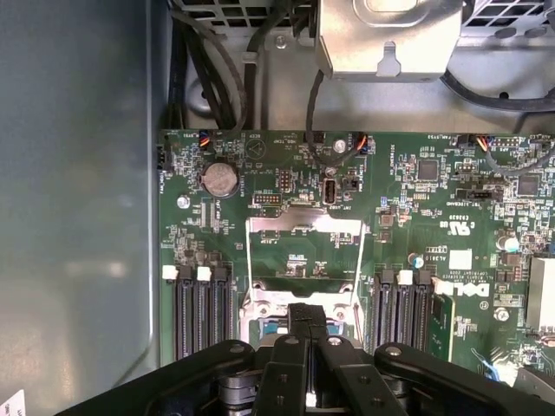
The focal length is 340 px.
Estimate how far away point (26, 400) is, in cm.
11.5
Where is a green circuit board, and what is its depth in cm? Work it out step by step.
Pixel: (258, 221)
Edge pixels: (159, 252), (529, 259)
Size in the image = sqrt((529 - 159)**2 + (259 - 252)**2) = 370 px
Physical size ~ 22.6 cm
Depth = focal length * physical size / size in the image = 340 * 22.6 / 370 = 20.8 cm
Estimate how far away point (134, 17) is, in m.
0.182
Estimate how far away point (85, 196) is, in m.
0.140
